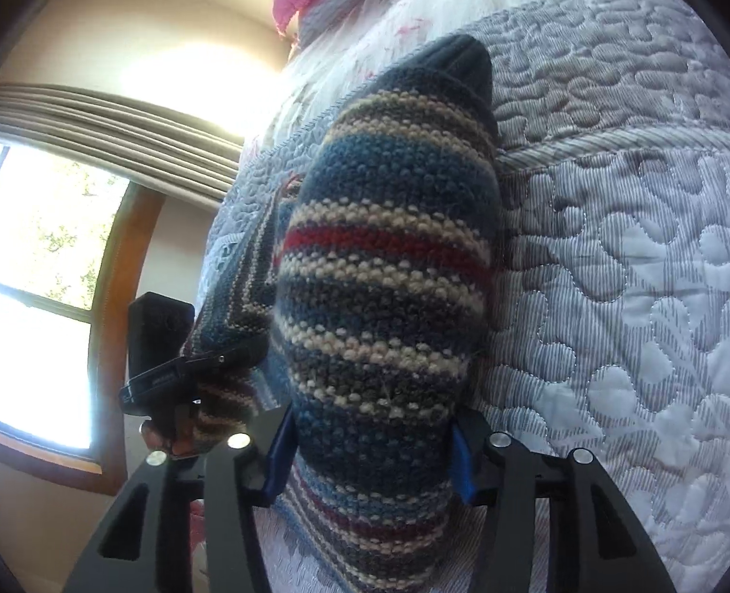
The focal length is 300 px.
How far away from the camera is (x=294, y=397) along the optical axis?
0.097 metres

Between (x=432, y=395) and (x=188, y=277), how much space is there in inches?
49.80

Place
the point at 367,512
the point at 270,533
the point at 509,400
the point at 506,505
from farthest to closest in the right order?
the point at 270,533 → the point at 509,400 → the point at 367,512 → the point at 506,505

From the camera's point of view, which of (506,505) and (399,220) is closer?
(506,505)

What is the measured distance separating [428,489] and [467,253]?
84mm

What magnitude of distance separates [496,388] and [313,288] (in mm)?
95

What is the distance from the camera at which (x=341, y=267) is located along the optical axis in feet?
0.295

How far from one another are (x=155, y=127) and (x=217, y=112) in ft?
1.268

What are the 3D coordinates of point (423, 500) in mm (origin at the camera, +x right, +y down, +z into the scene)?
(21, 73, 86)

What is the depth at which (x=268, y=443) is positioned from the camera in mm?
79

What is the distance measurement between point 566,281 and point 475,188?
60 millimetres

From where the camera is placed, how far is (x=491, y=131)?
0.342 ft

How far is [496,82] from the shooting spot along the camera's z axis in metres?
0.143

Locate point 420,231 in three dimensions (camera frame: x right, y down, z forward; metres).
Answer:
(0.017, -0.020, 0.088)

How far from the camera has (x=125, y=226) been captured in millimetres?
889

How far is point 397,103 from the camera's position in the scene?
0.091m

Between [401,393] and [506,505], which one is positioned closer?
[506,505]

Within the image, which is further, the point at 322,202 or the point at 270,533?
the point at 270,533

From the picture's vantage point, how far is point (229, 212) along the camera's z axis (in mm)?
507

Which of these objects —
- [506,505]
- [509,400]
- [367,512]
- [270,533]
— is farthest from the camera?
[270,533]

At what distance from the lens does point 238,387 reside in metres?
0.189

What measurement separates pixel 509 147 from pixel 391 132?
94 mm

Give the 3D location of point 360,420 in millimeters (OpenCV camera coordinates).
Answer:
(-1, 38, 85)
